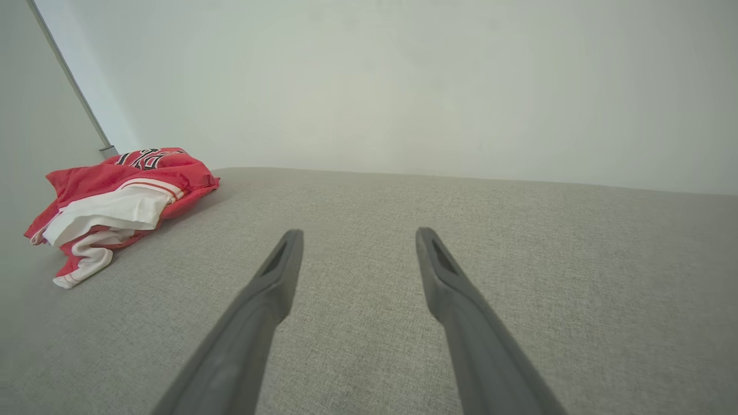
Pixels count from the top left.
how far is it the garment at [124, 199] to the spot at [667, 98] 74.7cm
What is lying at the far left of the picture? A crumpled red and white garment
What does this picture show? A gripper's two fingers point out over a grey, fabric-like surface with a crumpled red and white garment lying on it.
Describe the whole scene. Two grey gripper fingers reach in from the bottom of the view over a wide, mostly empty grey textured surface. A crumpled red and white garment with dark lettering lies on the left side. A plain pale wall or panel fills the background.
